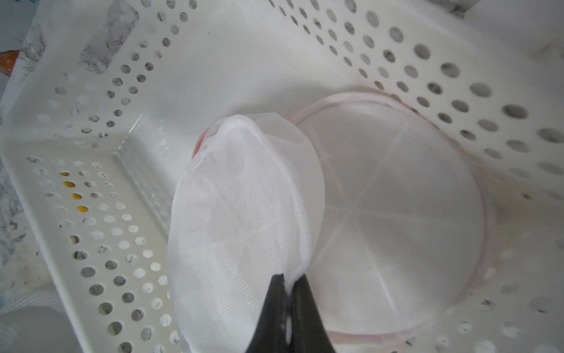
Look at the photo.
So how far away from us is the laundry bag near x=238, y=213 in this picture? Roughly 4.9 in.
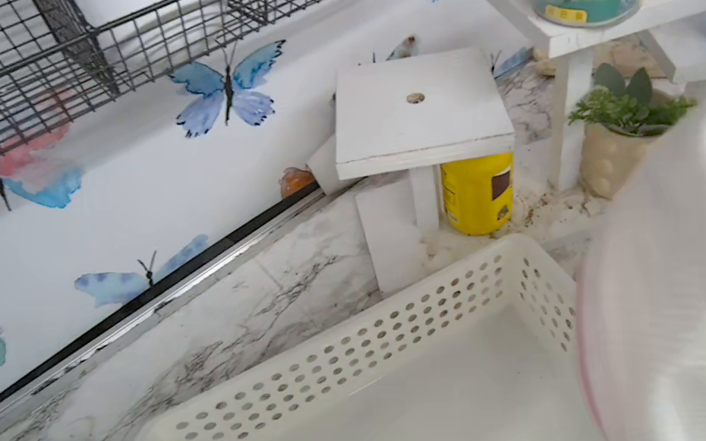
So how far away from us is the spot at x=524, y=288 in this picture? Roughly 17.7 in.
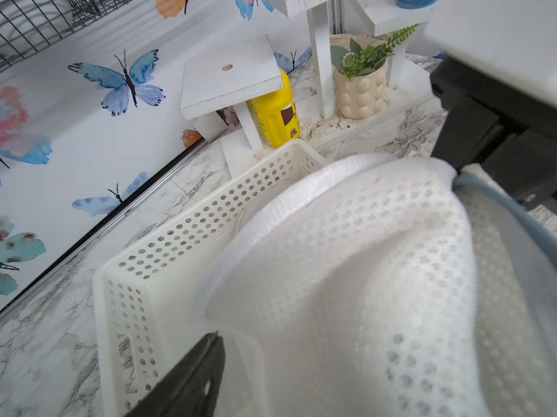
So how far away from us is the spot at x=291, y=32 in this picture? Roughly 25.0 in.
